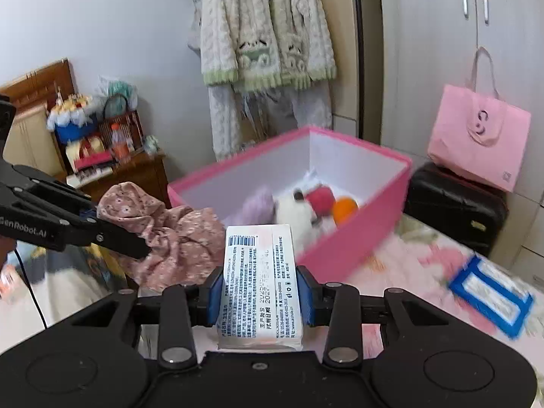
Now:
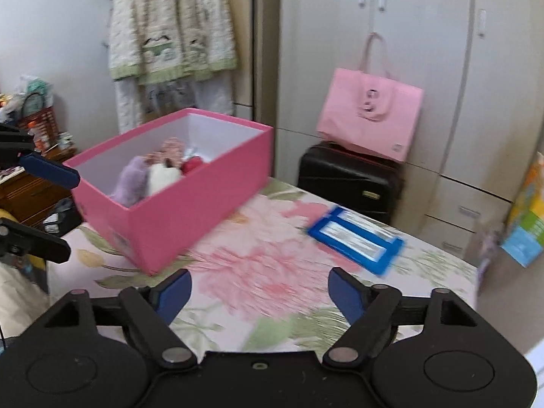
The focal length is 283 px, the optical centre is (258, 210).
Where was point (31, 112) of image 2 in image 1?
[113, 114]
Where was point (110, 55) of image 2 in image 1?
[203, 58]
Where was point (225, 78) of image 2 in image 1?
[324, 88]
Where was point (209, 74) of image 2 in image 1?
[309, 83]
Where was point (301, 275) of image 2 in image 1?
hidden
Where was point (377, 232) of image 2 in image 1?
[513, 289]
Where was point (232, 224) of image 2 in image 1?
[371, 272]
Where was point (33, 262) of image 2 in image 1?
[111, 268]
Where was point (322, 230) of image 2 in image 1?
[463, 284]
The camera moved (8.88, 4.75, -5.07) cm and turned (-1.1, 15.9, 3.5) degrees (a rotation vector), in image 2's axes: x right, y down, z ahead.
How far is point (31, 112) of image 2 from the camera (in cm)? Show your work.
In image 1: (113, 114)
Lens distortion: too large to triangulate
Estimated depth ≈ 97.8 cm
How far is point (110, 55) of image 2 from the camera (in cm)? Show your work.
In image 1: (203, 58)
Lens distortion: too large to triangulate
Estimated depth ≈ 82.8 cm
